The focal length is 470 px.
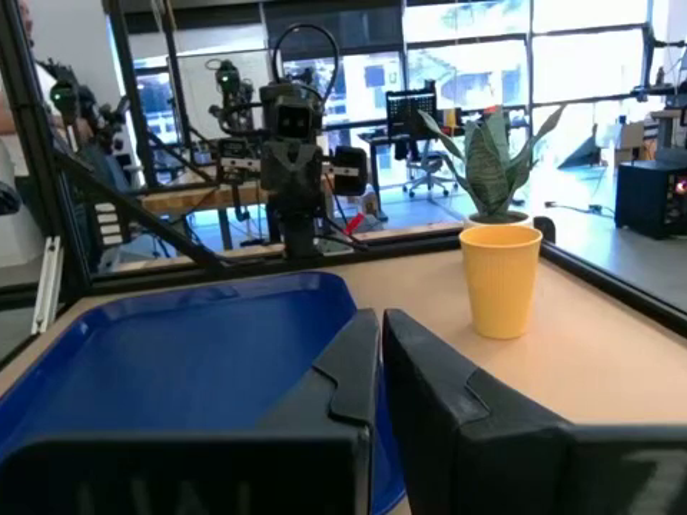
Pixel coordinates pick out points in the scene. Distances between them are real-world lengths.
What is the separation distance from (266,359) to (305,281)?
0.19 meters

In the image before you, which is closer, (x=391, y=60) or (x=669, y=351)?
(x=669, y=351)

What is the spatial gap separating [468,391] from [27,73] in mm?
769

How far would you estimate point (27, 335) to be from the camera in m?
0.62

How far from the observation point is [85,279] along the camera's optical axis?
0.74 metres

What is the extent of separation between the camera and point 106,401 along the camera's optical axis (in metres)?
0.48

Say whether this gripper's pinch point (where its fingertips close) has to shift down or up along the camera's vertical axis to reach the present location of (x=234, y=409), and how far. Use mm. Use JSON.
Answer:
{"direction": "down", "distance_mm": 125}

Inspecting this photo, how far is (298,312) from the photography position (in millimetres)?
613

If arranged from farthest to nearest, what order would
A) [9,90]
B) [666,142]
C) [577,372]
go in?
[666,142] > [9,90] > [577,372]

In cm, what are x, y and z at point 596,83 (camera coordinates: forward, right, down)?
(463.9, 255.0, -175.5)

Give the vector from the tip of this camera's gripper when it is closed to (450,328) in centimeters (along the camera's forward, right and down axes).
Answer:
(41.8, 11.0, 6.2)

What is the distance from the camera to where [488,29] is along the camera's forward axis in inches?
175.04

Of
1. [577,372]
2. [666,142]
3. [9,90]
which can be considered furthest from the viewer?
[666,142]

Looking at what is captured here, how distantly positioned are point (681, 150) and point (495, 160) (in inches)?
140.10

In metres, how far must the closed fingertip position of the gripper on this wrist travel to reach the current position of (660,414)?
0.36

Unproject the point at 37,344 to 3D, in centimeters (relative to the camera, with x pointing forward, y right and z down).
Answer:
(59.7, -39.5, 11.2)

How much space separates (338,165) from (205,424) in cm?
42.8

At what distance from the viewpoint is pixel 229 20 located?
3.99 metres

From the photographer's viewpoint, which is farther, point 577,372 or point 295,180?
point 295,180

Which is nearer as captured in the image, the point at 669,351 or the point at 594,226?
the point at 669,351

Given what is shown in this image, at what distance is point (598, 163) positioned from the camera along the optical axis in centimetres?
490.1

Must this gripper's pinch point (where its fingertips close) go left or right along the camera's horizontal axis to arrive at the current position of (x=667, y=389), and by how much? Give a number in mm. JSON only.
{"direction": "right", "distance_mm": 263}

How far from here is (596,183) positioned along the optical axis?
4518mm

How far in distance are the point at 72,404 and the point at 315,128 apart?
0.42 m

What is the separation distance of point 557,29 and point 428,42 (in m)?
1.27

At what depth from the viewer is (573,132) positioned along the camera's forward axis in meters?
4.83

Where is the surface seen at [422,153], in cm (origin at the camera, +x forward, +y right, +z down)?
(471.8, 80.7, -105.4)
